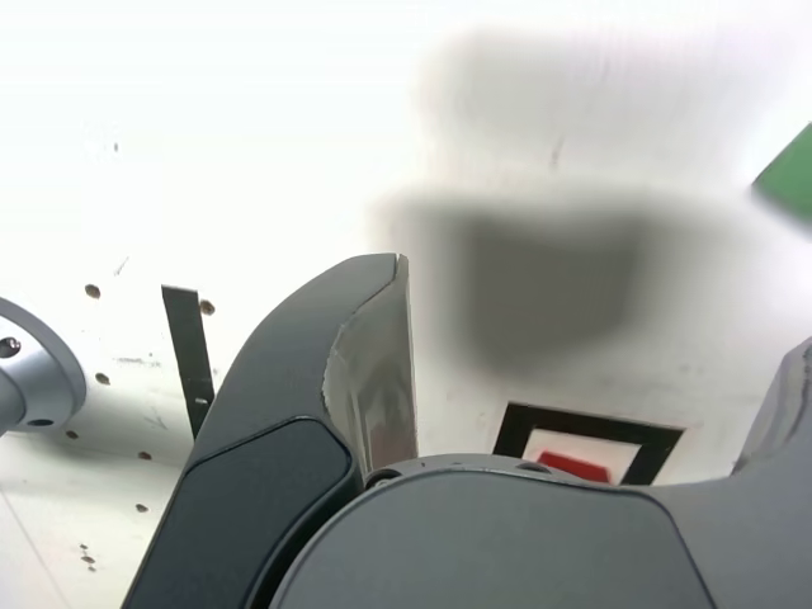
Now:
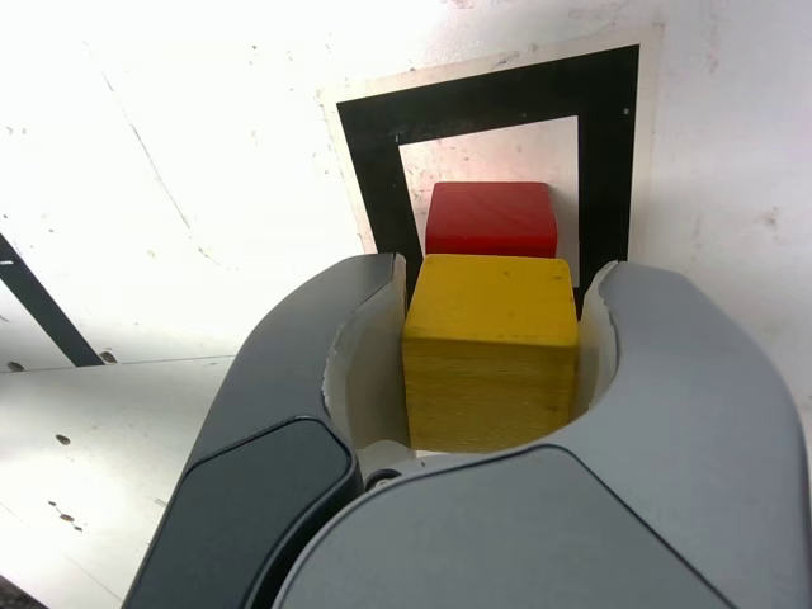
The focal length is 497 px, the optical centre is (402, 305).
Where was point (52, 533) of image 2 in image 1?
[59, 567]
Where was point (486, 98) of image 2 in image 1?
[595, 425]
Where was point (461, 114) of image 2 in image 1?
[577, 427]
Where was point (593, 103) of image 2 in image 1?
[650, 443]
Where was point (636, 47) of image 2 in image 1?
[683, 429]
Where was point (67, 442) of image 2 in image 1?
[144, 510]
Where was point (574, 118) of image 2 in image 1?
[637, 445]
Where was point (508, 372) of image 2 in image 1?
out of view
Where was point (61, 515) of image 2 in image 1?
[83, 556]
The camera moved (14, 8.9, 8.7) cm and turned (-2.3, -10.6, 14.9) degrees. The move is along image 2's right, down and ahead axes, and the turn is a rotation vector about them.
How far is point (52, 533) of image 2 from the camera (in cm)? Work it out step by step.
In image 1: (59, 567)
Lens distortion: small
Corrected for the turn = (59, 567) rotated by (2.3, 10.6, -14.9) degrees = (250, 580)
Parallax in x = 250 - 52 = 198 px
Pixels from centre = 250 - 402 = -152 px
Depth = (focal length · move right - pixels from centre · move ahead) / parallax = (497 · 14 - (-152) · 8.7) / 198 = (6958 - (-1322.4)) / 198 = 8280.4 / 198 = 41.8 cm
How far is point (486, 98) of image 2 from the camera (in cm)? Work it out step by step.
In image 1: (595, 425)
Lens distortion: small
Corrected for the turn = (595, 425) rotated by (2.3, 10.6, -14.9) degrees = (733, 344)
Parallax in x = 733 - 486 = 247 px
Pixels from centre = 733 - 402 = 331 px
Depth = (focal length · move right - pixels from centre · move ahead) / parallax = (497 · 14 - 331 · 8.7) / 247 = (6958 - 2879.7) / 247 = 4078.3 / 247 = 16.5 cm
